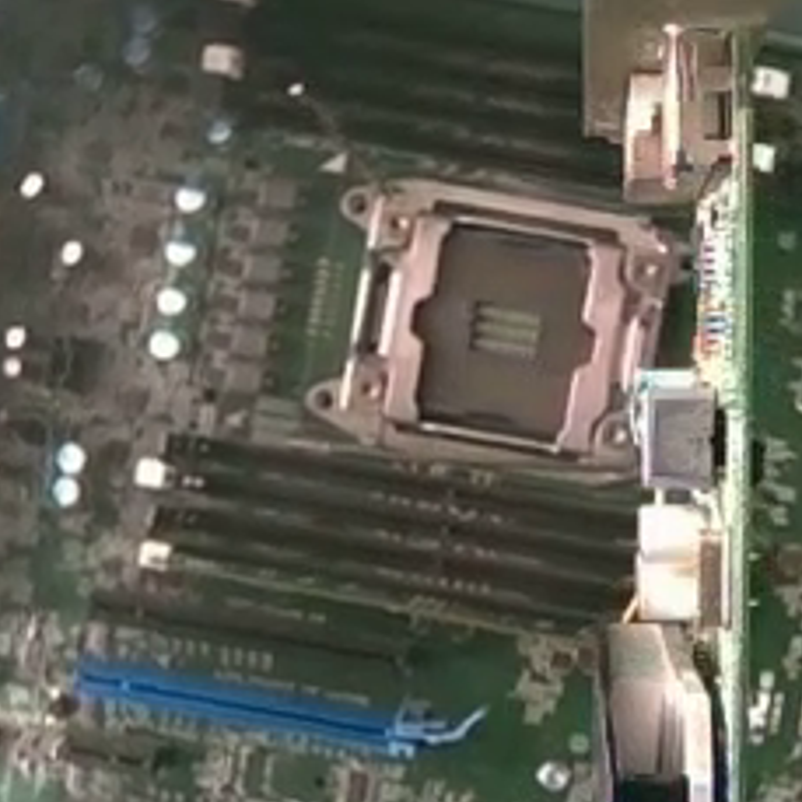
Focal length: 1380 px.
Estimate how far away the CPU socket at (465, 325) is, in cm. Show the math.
True size ≈ 8.3 cm
Endpoints: (357, 306), (650, 358)
Apparent size = sqrt((650 - 357)^2 + (358 - 306)^2) = 298 px
Depth = focal length * true size / apparent size = 1380 * 8.3 / 298 = 38.4 cm
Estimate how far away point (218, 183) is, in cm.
38.7
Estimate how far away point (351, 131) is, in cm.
38.7
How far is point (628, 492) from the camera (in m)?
0.39
